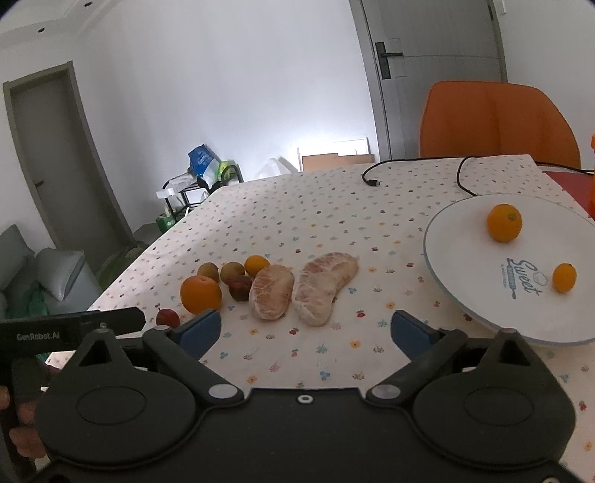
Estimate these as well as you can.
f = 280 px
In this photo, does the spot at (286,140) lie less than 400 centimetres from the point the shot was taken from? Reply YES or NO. YES
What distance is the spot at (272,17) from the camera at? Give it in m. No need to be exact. Looks like 1.26 metres.
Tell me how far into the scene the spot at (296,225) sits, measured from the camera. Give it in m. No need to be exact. 0.37 metres or so.
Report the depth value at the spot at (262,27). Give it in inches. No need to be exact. The depth is 52 inches.
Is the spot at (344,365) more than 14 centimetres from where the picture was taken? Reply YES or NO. YES
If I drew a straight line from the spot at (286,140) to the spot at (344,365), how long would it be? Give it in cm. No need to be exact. Approximately 174 centimetres.
